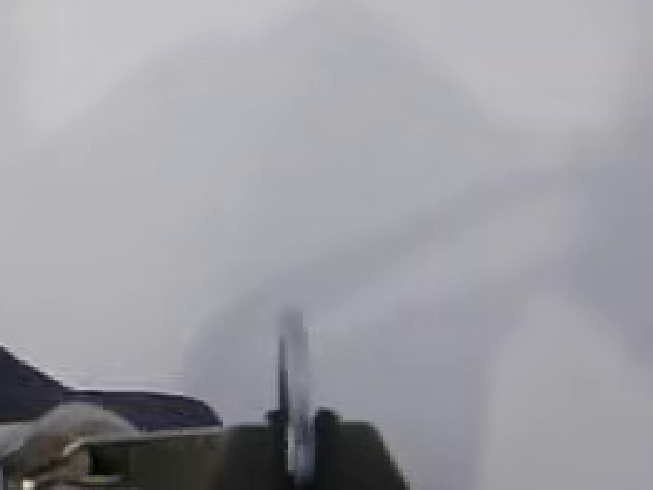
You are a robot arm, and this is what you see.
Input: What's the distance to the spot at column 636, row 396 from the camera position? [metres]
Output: 0.286 m or so.
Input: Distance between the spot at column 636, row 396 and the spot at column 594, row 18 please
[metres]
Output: Close to 0.120 m.
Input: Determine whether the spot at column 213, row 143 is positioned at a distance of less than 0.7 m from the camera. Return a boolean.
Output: True
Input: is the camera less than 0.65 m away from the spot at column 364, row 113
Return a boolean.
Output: True
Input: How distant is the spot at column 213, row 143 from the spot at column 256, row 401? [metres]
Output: Around 0.096 m, point to point.
